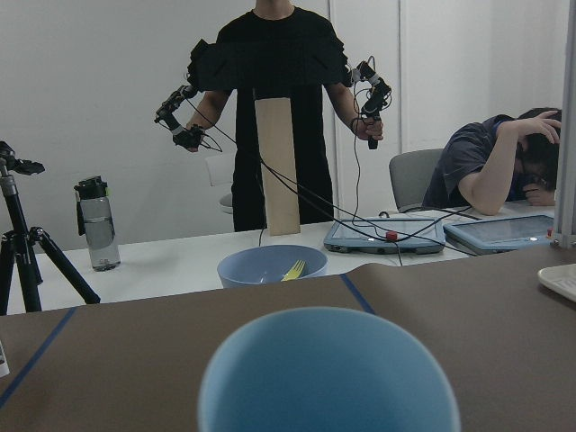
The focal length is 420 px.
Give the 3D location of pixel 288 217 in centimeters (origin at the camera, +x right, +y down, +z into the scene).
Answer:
(0.0, -0.3, 122.0)

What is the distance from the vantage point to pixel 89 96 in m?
2.175

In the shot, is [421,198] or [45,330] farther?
[421,198]

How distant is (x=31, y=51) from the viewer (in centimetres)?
207.9

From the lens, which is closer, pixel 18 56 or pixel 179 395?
pixel 179 395

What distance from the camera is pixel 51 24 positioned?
2068mm

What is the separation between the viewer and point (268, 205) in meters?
1.211

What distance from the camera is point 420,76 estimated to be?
2.508 meters

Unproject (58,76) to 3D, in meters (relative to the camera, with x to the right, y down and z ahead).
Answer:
(-1.170, -0.726, 2.128)

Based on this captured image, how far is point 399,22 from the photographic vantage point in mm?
2418

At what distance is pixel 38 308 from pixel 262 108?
0.729 meters

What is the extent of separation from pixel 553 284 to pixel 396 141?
215.5 centimetres

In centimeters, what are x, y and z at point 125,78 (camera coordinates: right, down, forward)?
(-85.1, -73.0, 218.4)

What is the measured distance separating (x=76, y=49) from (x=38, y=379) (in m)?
2.125

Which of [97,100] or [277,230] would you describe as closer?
[277,230]

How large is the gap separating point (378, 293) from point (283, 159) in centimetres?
68.6

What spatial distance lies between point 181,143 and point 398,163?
1.020 metres

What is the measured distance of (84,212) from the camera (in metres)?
1.004

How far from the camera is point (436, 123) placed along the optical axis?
259.4 cm

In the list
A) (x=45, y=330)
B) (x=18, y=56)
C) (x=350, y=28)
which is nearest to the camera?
(x=45, y=330)

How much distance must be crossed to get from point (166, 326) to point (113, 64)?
79.54 inches

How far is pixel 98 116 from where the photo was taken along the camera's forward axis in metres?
2.205

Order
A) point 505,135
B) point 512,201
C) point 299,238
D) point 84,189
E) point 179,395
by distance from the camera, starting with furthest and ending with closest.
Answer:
point 512,201 → point 505,135 → point 299,238 → point 84,189 → point 179,395
